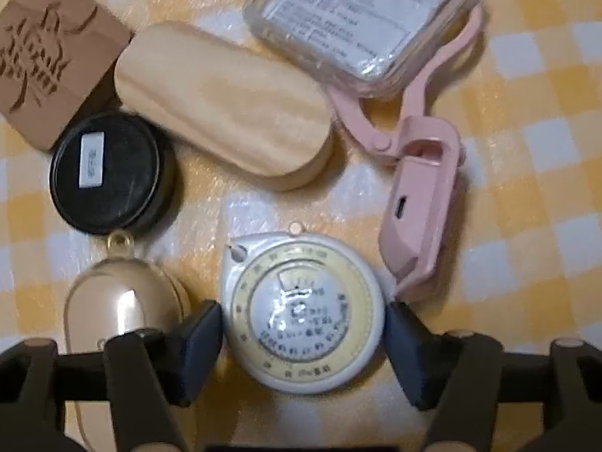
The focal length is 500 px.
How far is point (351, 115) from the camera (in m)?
0.174
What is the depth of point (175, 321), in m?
0.151
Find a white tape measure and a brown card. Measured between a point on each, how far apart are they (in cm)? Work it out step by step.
White tape measure: pixel (302, 302), depth: about 13.6 cm
Brown card: pixel (43, 58), depth: about 18.9 cm
Offset in the image plane: about 14.1 cm
Depth offset = 18.9 - 13.6 = 5.3 cm
Straight-line distance = sqrt(offset in the image plane^2 + depth offset^2) = sqrt(14.1^2 + 5.3^2) = 15.1 cm
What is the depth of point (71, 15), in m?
0.190
